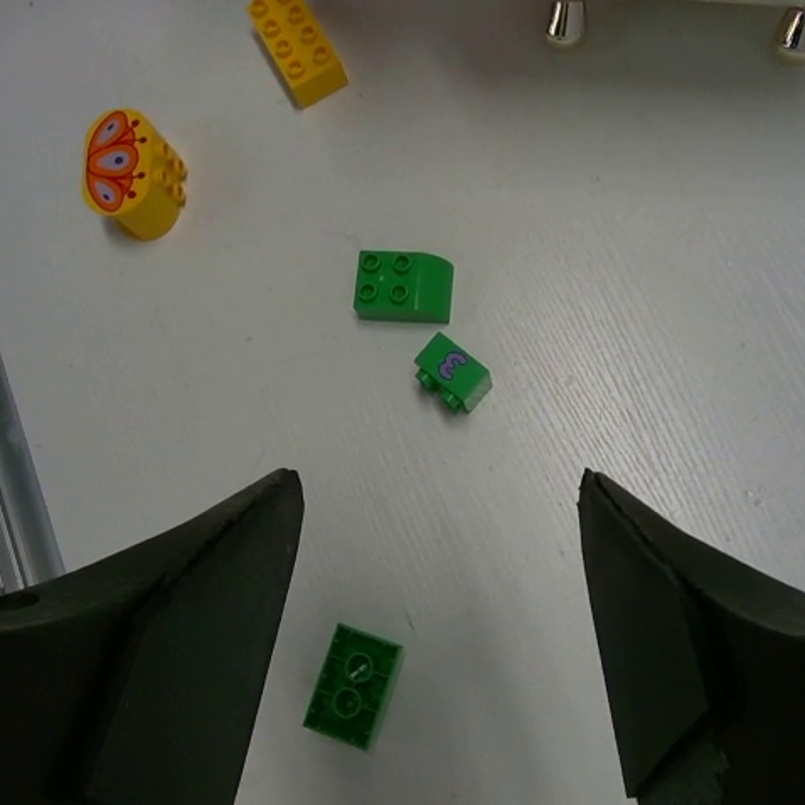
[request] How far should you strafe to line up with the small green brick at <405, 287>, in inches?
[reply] Around 1 in left.
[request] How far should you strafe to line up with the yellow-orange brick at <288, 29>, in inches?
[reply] Around 4 in left.
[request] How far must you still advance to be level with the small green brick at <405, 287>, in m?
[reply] 0.18 m.
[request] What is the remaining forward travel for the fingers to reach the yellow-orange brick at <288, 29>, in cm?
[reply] 32 cm in the pointing direction.
